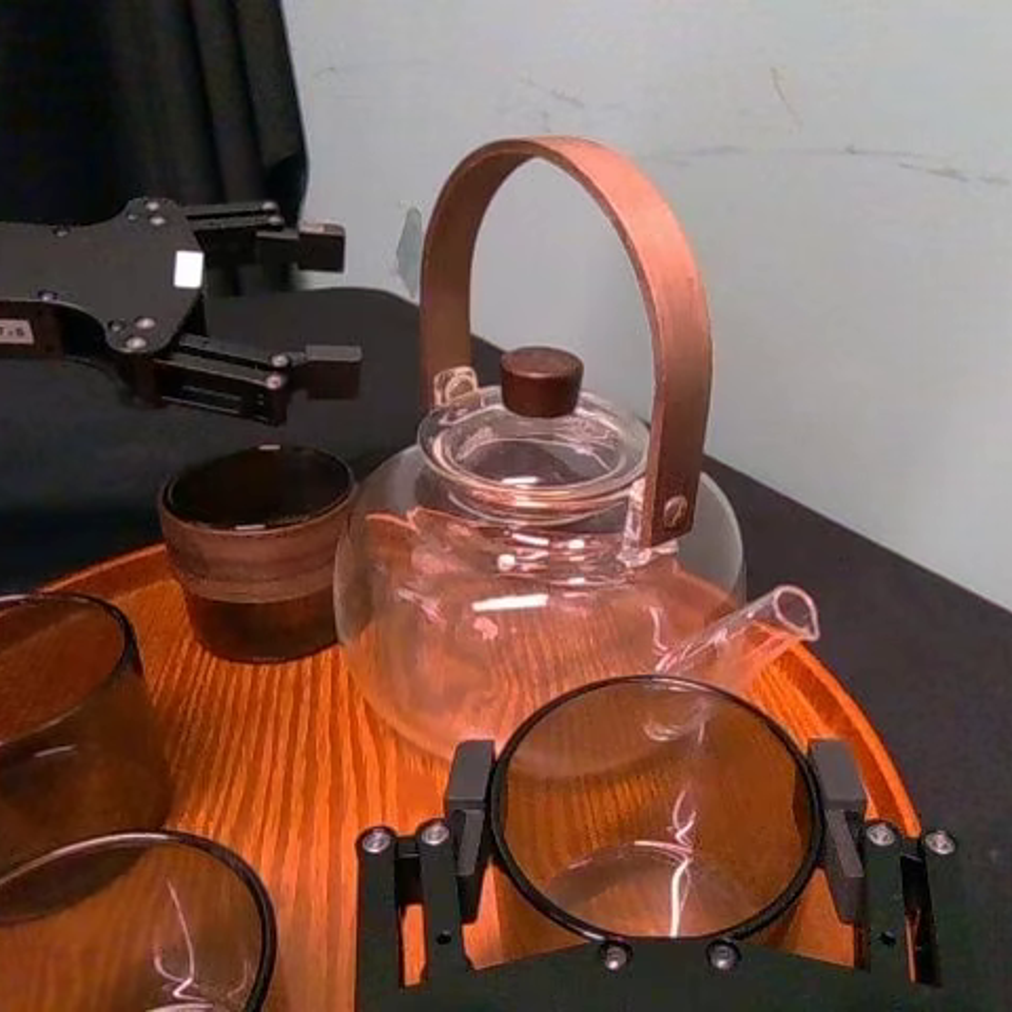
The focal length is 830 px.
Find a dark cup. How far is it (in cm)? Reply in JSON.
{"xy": [264, 557], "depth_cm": 28.3}
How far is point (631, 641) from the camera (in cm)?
24.0
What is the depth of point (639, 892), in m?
0.19
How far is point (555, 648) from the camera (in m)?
0.24
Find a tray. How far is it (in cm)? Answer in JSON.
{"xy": [283, 760], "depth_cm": 26.7}
